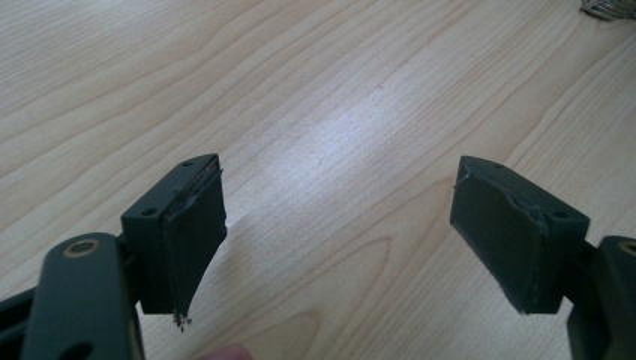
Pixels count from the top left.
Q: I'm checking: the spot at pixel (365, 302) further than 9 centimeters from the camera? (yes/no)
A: Yes.
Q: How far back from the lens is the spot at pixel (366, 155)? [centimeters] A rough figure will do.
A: About 14 centimeters.
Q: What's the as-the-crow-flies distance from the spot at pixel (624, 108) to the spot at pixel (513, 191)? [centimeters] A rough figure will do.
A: About 14 centimeters.
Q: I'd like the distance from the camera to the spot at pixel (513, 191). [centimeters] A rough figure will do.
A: About 8 centimeters.
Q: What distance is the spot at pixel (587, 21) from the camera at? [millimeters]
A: About 186 millimeters.
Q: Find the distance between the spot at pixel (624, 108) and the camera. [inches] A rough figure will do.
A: About 6 inches.
